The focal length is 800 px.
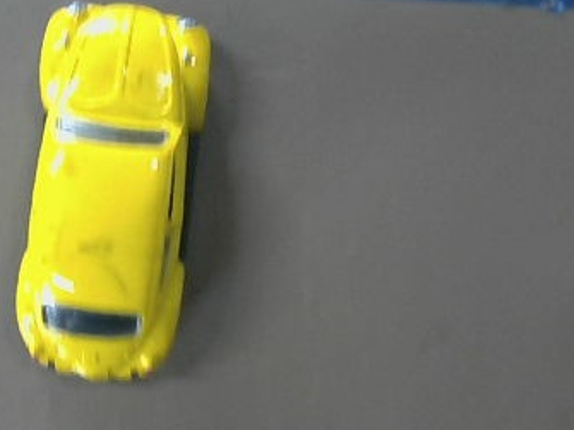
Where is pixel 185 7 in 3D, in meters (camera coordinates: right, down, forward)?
(-0.031, -0.063, 0.240)

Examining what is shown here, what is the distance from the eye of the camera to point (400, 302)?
9.92 inches

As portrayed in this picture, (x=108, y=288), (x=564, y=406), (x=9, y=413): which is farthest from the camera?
(x=564, y=406)

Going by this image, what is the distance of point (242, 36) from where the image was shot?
0.796 feet

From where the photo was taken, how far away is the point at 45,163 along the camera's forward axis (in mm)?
206

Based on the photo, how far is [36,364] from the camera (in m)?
0.239

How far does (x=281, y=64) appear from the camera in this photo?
245 mm

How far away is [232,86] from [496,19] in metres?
0.084

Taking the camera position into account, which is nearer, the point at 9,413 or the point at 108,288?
the point at 108,288

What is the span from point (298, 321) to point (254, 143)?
57 millimetres

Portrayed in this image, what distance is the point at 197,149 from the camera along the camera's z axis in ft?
0.795

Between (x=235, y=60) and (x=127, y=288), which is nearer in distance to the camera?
(x=127, y=288)

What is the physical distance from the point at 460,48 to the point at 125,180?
0.372 ft

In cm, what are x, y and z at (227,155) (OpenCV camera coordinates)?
(-1.8, -1.8, 24.4)

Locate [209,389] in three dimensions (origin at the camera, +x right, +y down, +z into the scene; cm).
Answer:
(-2.4, 5.4, 24.6)

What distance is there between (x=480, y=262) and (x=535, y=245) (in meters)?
0.018

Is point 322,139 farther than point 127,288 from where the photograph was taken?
Yes

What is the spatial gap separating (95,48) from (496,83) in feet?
0.403

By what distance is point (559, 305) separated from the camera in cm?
25.8

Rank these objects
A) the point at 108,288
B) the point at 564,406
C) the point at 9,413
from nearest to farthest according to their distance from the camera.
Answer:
the point at 108,288, the point at 9,413, the point at 564,406

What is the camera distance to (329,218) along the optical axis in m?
0.249

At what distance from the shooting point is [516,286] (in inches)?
10.09

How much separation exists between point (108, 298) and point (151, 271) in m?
0.013
